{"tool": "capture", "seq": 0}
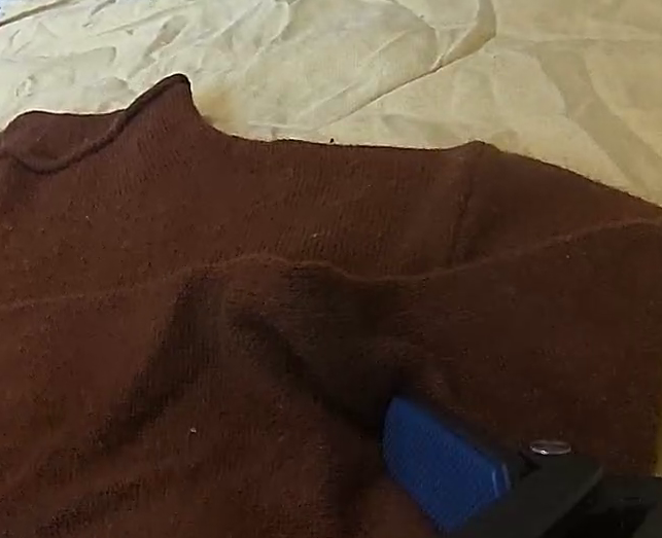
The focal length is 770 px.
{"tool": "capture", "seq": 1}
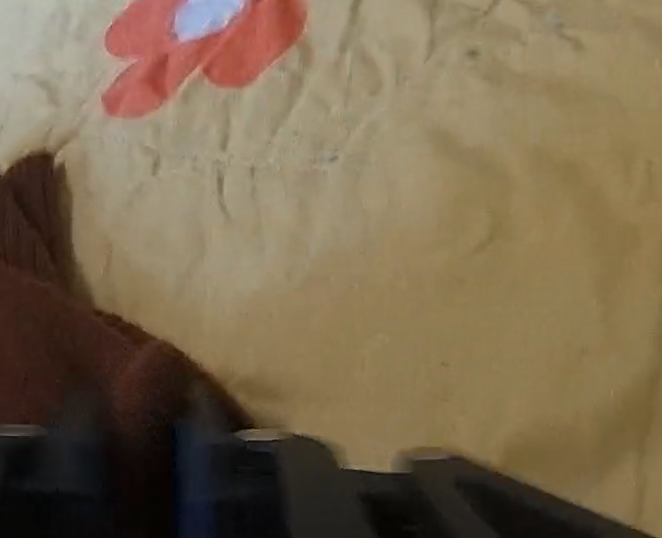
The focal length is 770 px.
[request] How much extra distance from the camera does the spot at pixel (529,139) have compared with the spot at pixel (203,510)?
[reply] 7 cm
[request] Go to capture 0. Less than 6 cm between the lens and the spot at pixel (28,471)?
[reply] nope
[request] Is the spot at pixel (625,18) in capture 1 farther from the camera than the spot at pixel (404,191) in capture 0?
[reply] nope
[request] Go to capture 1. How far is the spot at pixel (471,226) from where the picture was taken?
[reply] 16 cm
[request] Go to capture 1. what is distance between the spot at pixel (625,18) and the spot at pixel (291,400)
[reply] 12 cm
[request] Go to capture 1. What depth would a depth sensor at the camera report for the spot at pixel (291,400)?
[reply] 16 cm
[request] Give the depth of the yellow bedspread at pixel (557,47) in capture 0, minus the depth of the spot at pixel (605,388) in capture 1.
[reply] 14 cm
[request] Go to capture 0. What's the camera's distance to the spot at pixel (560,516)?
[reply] 8 cm
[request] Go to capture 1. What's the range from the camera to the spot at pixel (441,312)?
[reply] 15 cm
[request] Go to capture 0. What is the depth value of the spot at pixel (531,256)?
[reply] 17 cm
